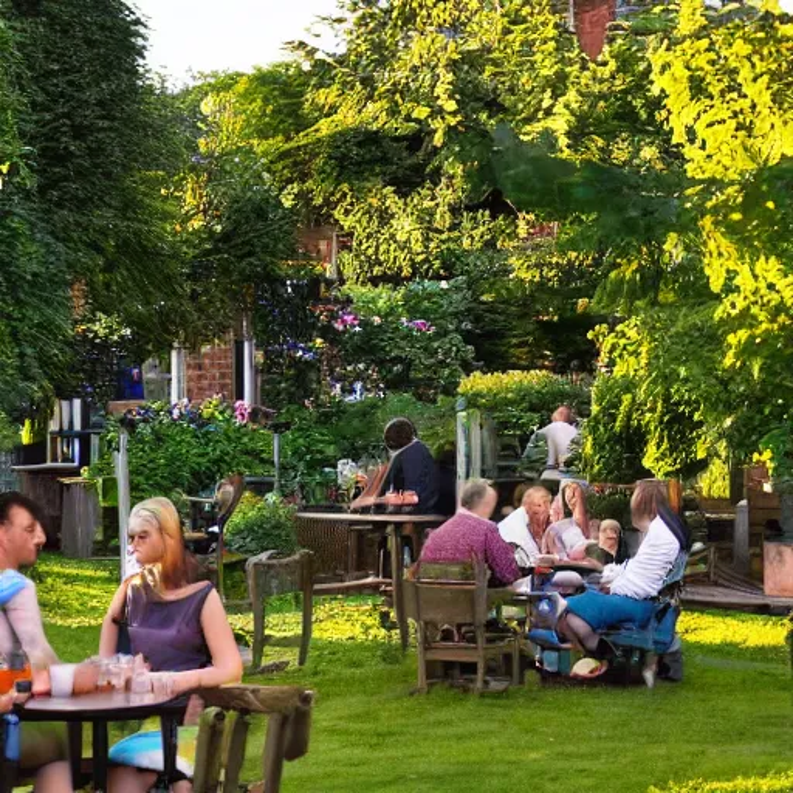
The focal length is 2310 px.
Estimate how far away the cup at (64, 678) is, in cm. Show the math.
Edges: (62, 663), (62, 697)
True span ≈ 10.9 cm
Span in the image = 697 - 663 = 34 px
Distance from the camera = focal length * true span / span in the image = 2310 * 10.9 / 34 = 740.6 cm
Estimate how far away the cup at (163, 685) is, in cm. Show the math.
Edges: (161, 672), (161, 699)
True span ≈ 8.9 cm
Span in the image = 699 - 672 = 27 px
Distance from the camera = focal length * true span / span in the image = 2310 * 8.9 / 27 = 761.4 cm
